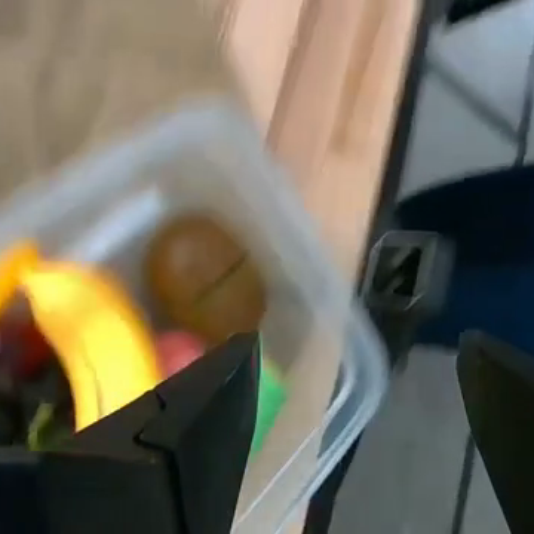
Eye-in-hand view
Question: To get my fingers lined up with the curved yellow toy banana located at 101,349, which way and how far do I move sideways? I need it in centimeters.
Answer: It comes to 8.8 centimeters left.

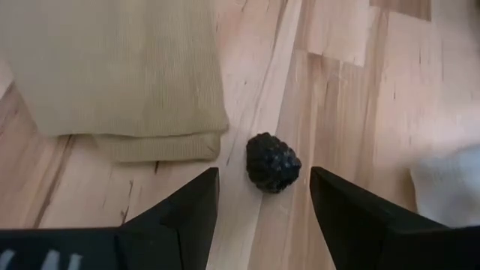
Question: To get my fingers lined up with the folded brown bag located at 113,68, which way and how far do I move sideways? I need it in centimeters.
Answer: It comes to 7.5 centimeters left.

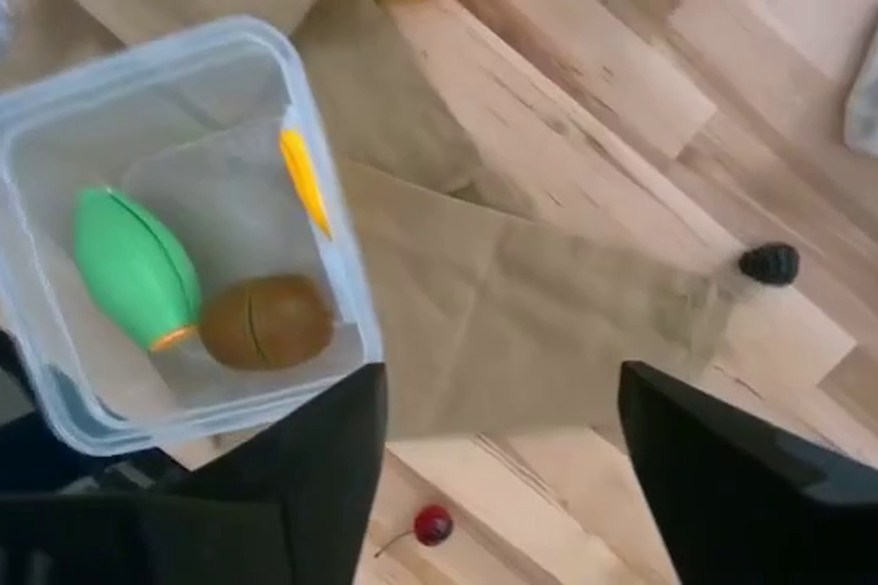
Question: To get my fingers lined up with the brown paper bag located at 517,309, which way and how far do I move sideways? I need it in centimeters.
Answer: It comes to 2.0 centimeters right.

